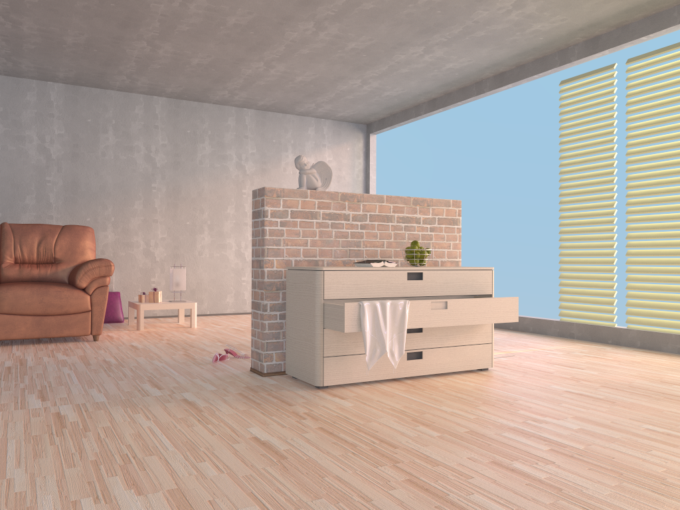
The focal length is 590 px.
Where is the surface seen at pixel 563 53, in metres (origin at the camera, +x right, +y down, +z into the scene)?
(1.92, -1.73, 5.05)

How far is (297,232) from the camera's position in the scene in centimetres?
338

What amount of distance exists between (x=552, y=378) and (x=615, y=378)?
0.36m

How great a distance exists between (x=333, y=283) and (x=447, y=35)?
2.77 metres

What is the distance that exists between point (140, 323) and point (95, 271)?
0.92 m

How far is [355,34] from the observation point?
4.75m

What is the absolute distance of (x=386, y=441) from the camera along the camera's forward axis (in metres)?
2.10

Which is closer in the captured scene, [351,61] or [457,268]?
[457,268]

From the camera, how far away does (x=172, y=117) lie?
6.65 metres

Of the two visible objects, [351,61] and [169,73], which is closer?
[351,61]

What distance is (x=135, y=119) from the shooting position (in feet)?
21.2

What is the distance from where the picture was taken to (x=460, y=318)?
10.2ft

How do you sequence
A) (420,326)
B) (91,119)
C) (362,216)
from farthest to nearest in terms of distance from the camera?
(91,119) > (362,216) > (420,326)

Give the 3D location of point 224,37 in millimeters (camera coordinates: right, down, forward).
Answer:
(-944, -1781, 4823)

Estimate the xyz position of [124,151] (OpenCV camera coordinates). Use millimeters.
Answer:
(-2341, -1129, 6398)

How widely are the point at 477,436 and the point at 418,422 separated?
0.27m

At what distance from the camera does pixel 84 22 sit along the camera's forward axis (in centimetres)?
452

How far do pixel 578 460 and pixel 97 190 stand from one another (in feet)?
18.6

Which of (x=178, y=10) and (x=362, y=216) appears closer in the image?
(x=362, y=216)

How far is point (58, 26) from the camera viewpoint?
181 inches

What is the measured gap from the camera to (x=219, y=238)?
6.91 m

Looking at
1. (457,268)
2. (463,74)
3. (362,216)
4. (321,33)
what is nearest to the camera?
(457,268)

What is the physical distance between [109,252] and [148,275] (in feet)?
1.57
